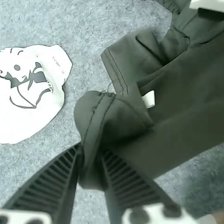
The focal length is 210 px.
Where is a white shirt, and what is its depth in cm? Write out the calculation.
Location: (14, 103)
Edges: (15, 47), (24, 139)
Size in pixels = sqrt((24 - 15)^2 + (139 - 47)^2) = 92 px
True size: about 14.4 cm
Distance from the camera = focal length * true size / size in pixels = 210 * 14.4 / 92 = 32.9 cm
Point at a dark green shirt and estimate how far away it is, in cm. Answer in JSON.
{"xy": [187, 93], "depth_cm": 22.9}
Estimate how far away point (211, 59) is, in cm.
22.1
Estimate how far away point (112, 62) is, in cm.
26.6
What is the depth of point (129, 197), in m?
0.088
